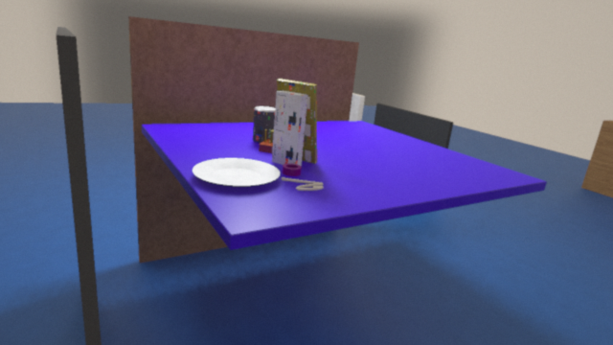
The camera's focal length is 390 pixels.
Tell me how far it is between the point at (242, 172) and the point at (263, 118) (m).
0.325 m
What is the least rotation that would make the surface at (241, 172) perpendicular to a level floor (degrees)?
89 deg
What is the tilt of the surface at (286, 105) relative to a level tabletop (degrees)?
90 deg
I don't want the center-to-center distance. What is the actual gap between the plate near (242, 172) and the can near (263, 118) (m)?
0.239 m
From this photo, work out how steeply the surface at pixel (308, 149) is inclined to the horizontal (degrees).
77 deg
